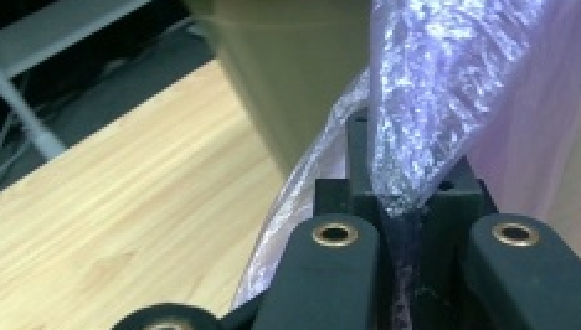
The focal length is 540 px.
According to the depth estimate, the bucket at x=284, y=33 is 18.4 cm from the camera.
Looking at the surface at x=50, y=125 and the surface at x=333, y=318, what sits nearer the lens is the surface at x=333, y=318.
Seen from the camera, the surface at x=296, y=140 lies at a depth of 23.2 cm.
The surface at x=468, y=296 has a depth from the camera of 7.5 cm.
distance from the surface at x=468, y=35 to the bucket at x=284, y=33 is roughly 10.1 cm
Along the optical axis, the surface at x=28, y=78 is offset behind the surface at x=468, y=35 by 193.6 cm.
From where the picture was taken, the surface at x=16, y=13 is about 189.7 cm away.
